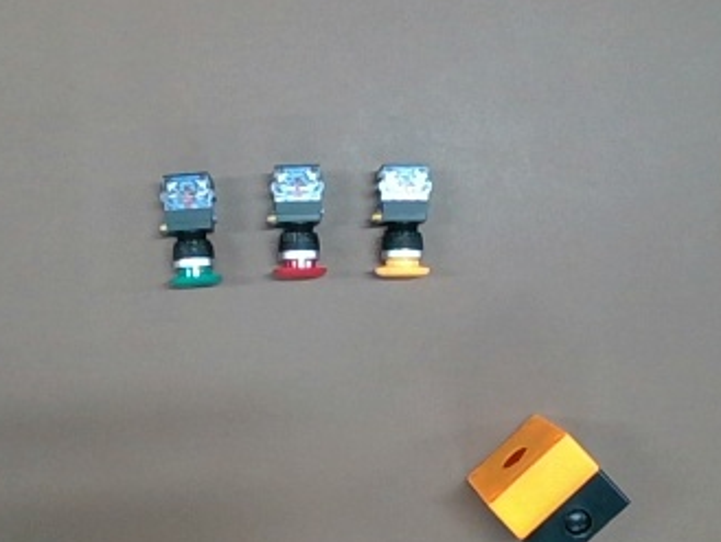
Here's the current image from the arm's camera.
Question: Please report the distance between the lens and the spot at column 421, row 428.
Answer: About 63.4 cm.

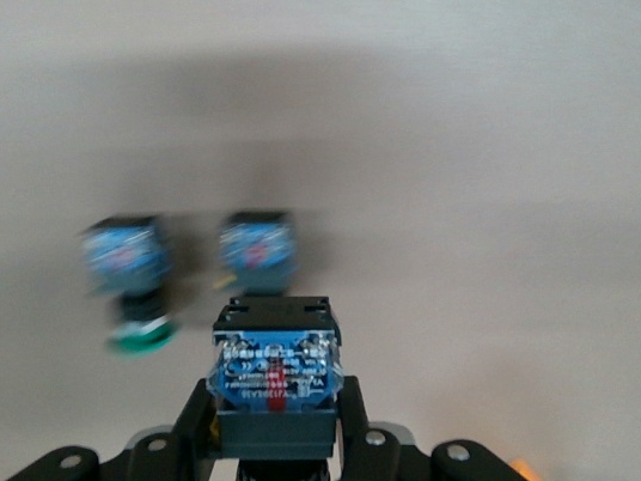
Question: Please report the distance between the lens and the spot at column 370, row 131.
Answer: About 24.8 cm.

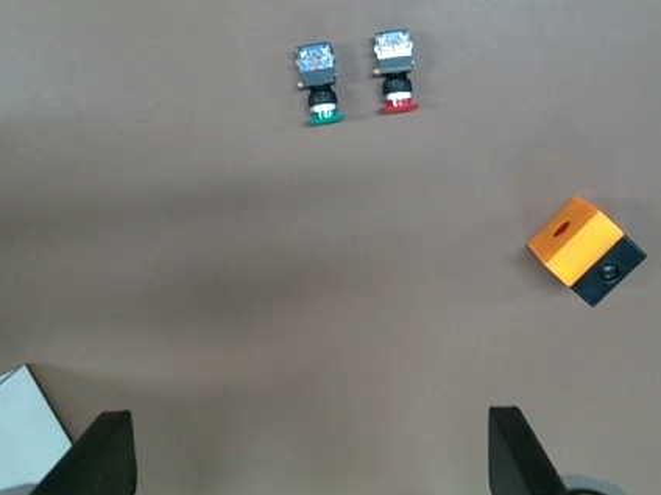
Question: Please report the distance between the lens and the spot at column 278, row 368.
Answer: About 70.3 cm.

